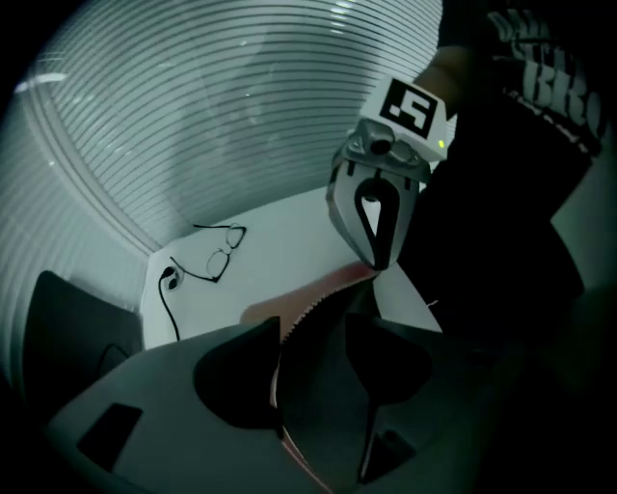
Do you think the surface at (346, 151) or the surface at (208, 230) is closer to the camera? surface at (346, 151)
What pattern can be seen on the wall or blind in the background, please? Thin horizontal stripes
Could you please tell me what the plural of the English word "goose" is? Geese
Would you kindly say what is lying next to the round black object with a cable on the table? A pair of eyeglasses is lying next to it.
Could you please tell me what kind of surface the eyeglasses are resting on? They are resting on a plain white tabletop.
